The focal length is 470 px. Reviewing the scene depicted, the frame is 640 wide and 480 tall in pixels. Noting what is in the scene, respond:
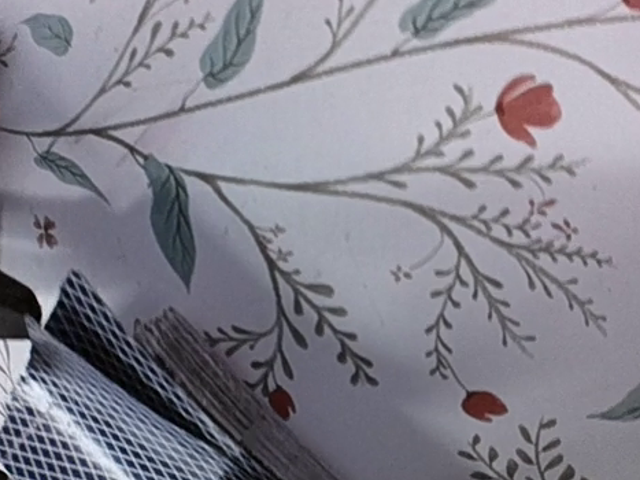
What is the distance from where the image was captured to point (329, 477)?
3.78 inches

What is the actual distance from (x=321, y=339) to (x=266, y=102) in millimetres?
48

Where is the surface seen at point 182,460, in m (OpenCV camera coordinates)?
(-0.032, 0.049, 0.095)

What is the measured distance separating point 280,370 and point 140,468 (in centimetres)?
4.2

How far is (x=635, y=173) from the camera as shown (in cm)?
6.8

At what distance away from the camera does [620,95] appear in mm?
67

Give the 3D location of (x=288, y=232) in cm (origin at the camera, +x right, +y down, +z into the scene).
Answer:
(-0.6, -0.1, 9.1)

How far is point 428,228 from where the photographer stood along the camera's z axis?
0.270ft

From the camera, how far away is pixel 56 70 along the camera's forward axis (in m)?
0.10

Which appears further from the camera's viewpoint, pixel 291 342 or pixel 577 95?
pixel 291 342

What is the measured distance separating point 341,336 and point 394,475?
35 mm

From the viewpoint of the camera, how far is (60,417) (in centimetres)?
9.4

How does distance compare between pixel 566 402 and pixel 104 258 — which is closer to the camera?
pixel 566 402

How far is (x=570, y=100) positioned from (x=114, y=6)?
0.332 ft

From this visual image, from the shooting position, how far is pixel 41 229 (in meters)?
0.12

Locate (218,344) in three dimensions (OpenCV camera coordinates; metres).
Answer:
(-0.023, 0.023, 0.102)

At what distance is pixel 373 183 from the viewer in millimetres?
84

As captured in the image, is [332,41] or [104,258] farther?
[104,258]

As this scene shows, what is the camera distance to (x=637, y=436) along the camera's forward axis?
0.07 meters

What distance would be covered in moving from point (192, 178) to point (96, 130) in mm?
31

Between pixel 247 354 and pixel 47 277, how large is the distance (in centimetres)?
6.6
